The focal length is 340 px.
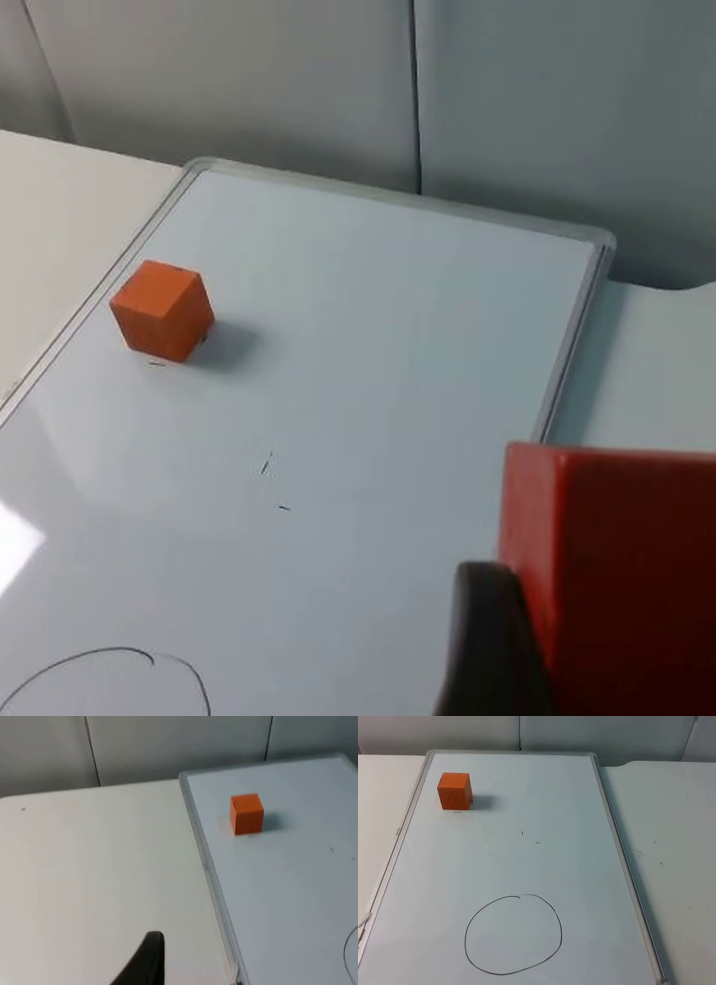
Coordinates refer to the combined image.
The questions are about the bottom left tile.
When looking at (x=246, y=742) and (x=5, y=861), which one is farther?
(x=246, y=742)

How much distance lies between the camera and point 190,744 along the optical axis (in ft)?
2.586

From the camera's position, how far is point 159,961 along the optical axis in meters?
0.092

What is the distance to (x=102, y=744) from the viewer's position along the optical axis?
76.5 cm

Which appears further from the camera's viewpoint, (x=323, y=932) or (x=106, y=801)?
(x=106, y=801)

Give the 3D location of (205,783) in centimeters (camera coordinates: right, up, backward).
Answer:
(5.3, 16.1, -75.8)

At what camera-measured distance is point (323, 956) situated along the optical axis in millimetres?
456

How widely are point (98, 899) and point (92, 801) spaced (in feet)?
0.900

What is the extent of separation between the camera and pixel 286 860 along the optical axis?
0.580m

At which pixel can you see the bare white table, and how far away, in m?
[100, 872], 0.587 m

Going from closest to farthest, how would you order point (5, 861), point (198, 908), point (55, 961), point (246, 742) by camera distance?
point (55, 961) → point (198, 908) → point (5, 861) → point (246, 742)

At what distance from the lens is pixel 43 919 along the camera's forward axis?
1.712 ft

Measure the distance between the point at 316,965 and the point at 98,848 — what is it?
1.329 ft

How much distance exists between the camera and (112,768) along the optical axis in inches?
31.82

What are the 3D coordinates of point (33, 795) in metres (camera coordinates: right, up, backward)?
(-0.325, 0.134, -0.764)

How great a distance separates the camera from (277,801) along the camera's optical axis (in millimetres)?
698

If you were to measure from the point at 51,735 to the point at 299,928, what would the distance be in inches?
24.56

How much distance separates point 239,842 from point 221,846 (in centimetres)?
3.4
